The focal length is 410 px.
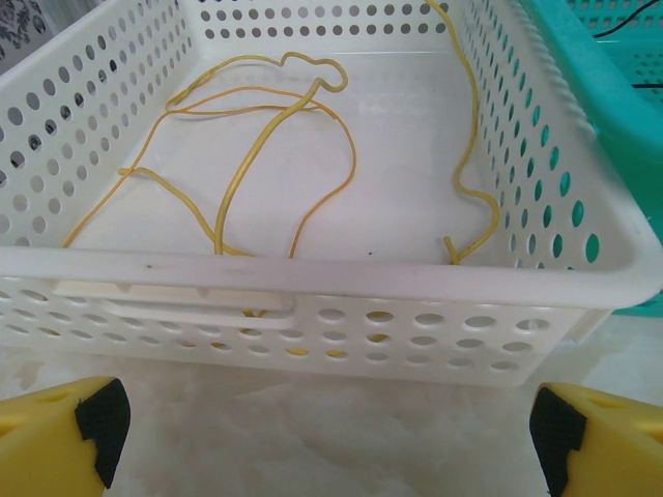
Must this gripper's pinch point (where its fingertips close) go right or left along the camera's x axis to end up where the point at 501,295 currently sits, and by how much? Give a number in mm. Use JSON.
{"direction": "right", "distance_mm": 41}

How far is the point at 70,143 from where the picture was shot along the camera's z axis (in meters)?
0.236

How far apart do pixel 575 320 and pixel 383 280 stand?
0.190 ft

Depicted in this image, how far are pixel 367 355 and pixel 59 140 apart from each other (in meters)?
0.210

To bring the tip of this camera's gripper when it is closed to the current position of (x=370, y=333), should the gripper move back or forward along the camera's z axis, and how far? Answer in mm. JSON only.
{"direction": "forward", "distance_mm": 37}

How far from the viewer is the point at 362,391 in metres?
0.164

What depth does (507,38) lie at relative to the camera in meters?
0.207

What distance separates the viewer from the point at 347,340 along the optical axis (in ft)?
0.443

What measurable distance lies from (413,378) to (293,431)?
0.167 feet

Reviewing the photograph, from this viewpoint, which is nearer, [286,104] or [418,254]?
[418,254]

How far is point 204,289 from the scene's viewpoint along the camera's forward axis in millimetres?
107

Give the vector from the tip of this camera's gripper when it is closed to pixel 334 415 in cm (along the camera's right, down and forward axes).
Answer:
(0.3, 2.9, 6.4)

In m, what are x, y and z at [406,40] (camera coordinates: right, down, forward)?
(0.072, -0.186, 0.357)

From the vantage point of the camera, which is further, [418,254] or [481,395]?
[418,254]

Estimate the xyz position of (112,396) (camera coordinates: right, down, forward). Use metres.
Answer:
(-0.047, 0.032, 0.090)

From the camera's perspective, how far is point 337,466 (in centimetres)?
14.6

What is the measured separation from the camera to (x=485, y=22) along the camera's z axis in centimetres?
25.1

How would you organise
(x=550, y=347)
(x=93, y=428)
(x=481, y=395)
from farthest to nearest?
(x=481, y=395) > (x=550, y=347) > (x=93, y=428)

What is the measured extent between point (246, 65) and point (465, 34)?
0.189 metres

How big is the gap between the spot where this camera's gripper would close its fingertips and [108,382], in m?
0.049

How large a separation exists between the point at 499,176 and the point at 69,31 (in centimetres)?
25.6

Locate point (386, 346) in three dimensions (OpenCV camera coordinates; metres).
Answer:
(0.021, 0.032, 0.138)

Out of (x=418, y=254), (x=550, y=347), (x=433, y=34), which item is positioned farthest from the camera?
(x=433, y=34)

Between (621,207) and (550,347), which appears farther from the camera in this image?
(550,347)

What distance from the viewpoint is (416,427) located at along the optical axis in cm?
15.3

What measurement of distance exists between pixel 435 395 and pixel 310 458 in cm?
5.4

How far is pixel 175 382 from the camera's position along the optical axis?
172mm
